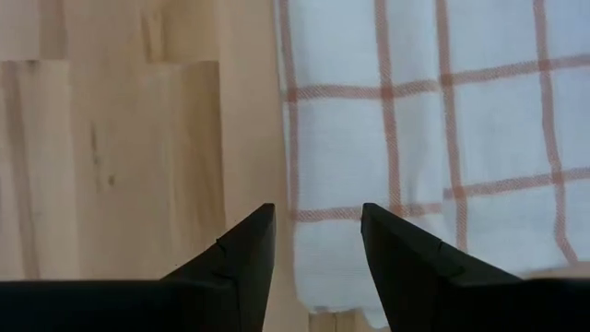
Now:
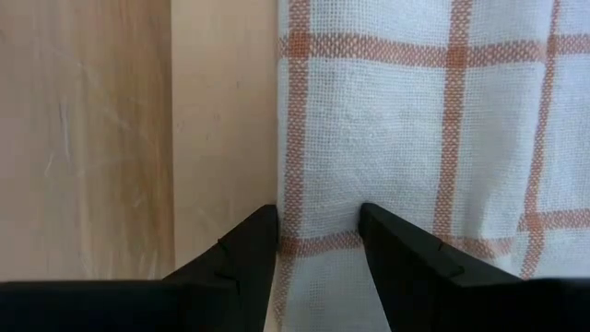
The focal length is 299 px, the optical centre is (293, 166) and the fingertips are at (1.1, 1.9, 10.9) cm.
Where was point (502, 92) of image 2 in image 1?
[416, 111]
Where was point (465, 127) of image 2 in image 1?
[399, 134]
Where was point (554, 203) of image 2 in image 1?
[472, 179]
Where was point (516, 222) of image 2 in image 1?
[440, 193]
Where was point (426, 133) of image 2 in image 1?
[375, 139]
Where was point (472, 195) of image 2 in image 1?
[411, 178]
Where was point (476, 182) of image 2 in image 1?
[411, 168]
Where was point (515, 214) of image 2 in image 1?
[438, 187]
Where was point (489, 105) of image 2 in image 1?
[411, 120]
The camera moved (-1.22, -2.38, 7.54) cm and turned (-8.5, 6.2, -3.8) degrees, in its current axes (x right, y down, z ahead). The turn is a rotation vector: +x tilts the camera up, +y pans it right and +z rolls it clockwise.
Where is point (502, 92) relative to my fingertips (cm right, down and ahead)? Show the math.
In image 1: (416, 111)
Lens distortion: small
With the camera's turn undone = (416, 111) rotated by (8.5, -6.2, 3.8) degrees = (388, 74)
Parallax in x = 388 - 502 = -114 px
Pixels from centre = 388 - 293 = 95 px
Depth = (focal length * move right - pixels from centre * move ahead) / parallax = (299 * (-1.22) - 95 * 7.54) / (-114) = (-364.78 - 716.3) / (-114) = -1081.08 / (-114) = 9.5 cm
Right of the camera = (x - centre x) * depth / focal length = (502 - 293) * 9.5 / 299 = 6.6 cm
Down from the camera = (y - centre y) * depth / focal length = (92 - 166) * 9.5 / 299 = -2.4 cm
Offset = (right, down, depth) - fingertips = (6.6, -2.4, 9.5) - (1.1, 1.9, 10.9) = (5.5, -4.3, -1.4) cm
Between the fingers? no
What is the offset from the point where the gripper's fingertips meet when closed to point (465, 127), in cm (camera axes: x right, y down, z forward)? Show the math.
In image 1: (399, 134)
Lens distortion: small
With the camera's turn undone = (399, 134) rotated by (8.5, -6.2, 3.8) degrees = (369, 96)
Parallax in x = 369 - 465 = -96 px
Pixels from centre = 369 - 293 = 76 px
Depth = (focal length * move right - pixels from centre * move ahead) / parallax = (299 * (-1.22) - 76 * 7.54) / (-96) = (-364.78 - 573.04) / (-96) = -937.82 / (-96) = 9.8 cm
Right of the camera = (x - centre x) * depth / focal length = (465 - 293) * 9.8 / 299 = 5.6 cm
Down from the camera = (y - centre y) * depth / focal length = (127 - 166) * 9.8 / 299 = -1.3 cm
Offset = (right, down, depth) - fingertips = (5.6, -1.3, 9.8) - (1.1, 1.9, 10.9) = (4.5, -3.2, -1.1) cm
Between the fingers? no
